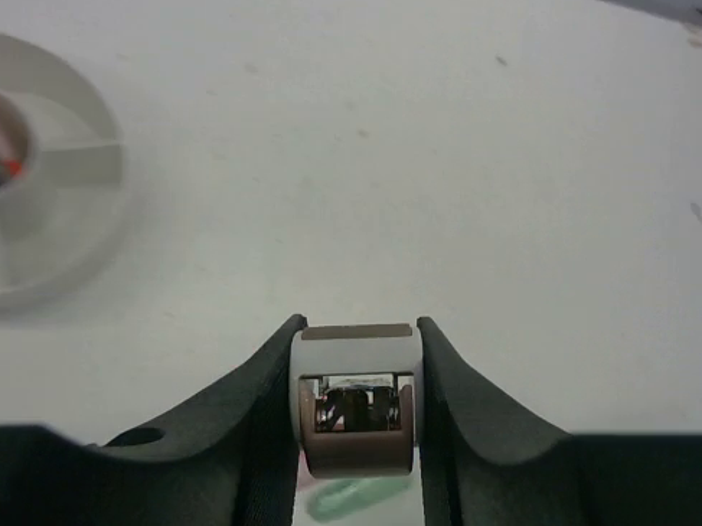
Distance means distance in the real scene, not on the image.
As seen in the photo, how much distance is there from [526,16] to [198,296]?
46.1cm

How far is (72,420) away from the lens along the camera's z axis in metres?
0.382

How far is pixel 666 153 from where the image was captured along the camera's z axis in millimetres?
643

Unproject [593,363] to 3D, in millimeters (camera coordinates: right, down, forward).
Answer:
(242, 101, 544)

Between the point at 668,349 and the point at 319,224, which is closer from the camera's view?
the point at 319,224

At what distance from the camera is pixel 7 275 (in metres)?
0.369

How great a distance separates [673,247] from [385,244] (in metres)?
0.363

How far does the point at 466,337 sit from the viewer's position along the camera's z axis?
0.499 m

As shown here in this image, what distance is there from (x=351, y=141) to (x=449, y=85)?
0.128 metres

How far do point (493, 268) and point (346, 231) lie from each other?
149 millimetres

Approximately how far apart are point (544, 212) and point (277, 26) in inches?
12.18

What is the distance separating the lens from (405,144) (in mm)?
516

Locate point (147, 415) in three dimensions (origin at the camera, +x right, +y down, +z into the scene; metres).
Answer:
(-0.141, 0.106, 0.398)

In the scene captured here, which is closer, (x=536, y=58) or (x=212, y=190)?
(x=212, y=190)

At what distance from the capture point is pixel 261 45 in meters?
0.484

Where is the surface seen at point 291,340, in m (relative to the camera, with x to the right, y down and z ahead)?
(-0.013, 0.017, 0.127)

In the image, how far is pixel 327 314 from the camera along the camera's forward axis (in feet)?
1.503

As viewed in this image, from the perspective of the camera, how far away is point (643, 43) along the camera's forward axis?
26.26 inches

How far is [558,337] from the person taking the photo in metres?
0.535

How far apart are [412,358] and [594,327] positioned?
1.639 feet

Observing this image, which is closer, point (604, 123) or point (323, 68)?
point (323, 68)

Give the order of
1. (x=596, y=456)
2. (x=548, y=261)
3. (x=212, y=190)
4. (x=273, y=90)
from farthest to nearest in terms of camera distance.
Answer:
(x=548, y=261), (x=273, y=90), (x=212, y=190), (x=596, y=456)

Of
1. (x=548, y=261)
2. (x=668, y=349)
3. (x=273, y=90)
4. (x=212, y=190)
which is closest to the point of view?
(x=212, y=190)
